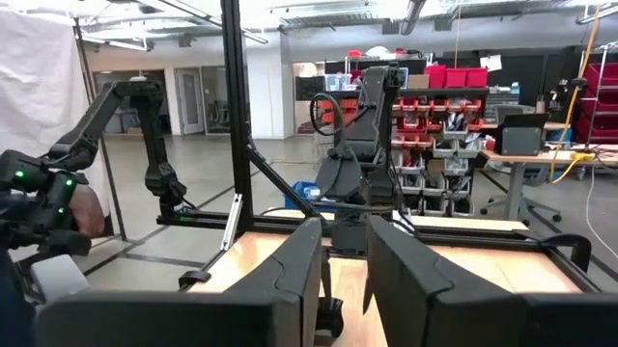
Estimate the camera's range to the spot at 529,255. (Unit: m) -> Roughly 0.696 metres
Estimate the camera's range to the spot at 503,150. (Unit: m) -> Roughly 2.161 metres
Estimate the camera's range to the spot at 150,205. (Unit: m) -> Roughly 3.704 metres
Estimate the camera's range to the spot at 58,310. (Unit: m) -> Roughly 0.034 metres
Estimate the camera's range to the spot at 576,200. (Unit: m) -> Roughly 3.340 metres
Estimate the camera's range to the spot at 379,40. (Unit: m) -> Roughly 5.182 metres
